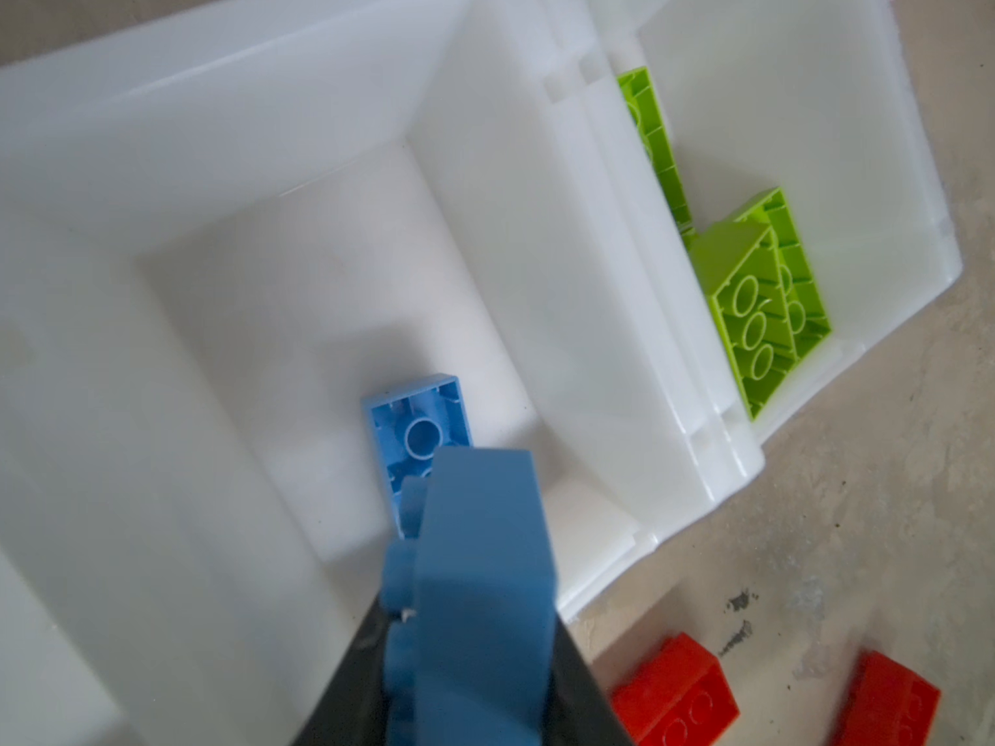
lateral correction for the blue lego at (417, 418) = left: 1.2 cm
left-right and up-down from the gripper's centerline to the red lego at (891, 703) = right: 23.8 cm / down: 18.1 cm
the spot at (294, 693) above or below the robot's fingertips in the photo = below
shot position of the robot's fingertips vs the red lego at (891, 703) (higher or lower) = higher
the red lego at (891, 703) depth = 24.0 cm
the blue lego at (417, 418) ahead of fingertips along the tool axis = 5.7 cm
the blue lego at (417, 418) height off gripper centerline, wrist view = up: 0.5 cm
